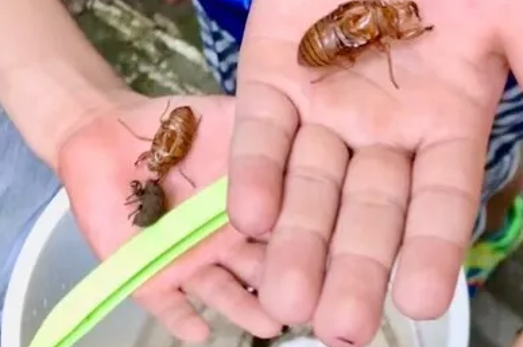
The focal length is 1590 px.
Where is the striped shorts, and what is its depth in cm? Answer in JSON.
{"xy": [500, 132], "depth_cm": 92.7}
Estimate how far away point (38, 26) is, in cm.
88.5
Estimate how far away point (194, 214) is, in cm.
76.4
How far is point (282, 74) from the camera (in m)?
0.759
